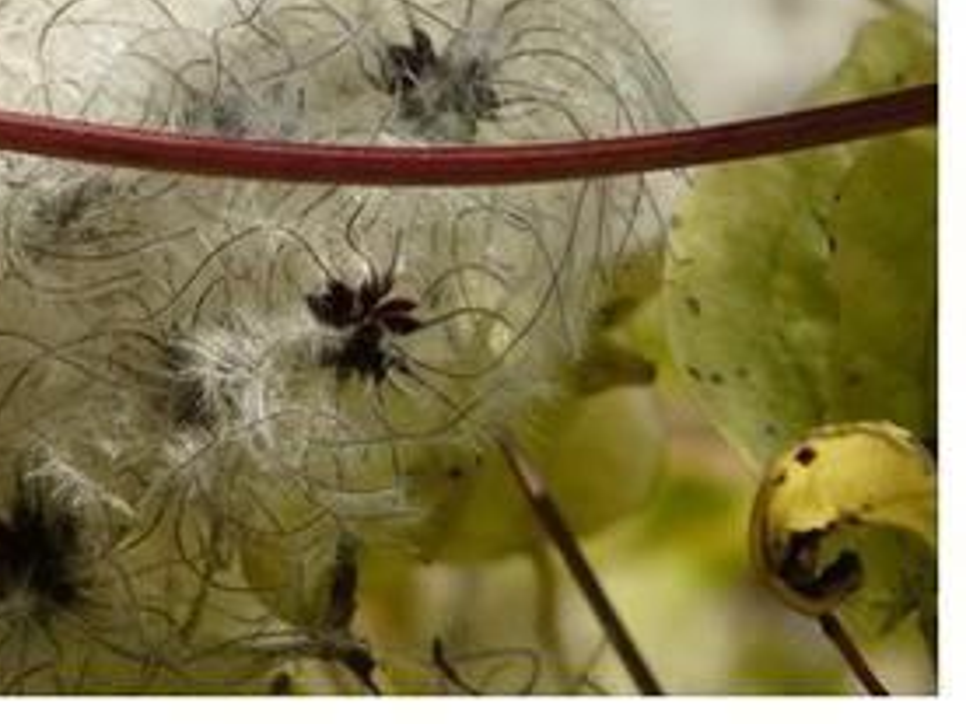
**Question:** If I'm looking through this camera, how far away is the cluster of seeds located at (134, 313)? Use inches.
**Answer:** I'd estimate 14.5 inches.

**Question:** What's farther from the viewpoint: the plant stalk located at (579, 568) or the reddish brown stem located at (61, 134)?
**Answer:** Probably the plant stalk.

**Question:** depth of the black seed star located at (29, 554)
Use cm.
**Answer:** Its depth is about 37.8 centimetres.

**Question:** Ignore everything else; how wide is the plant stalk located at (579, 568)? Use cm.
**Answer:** Approximately 0.2 centimetres.

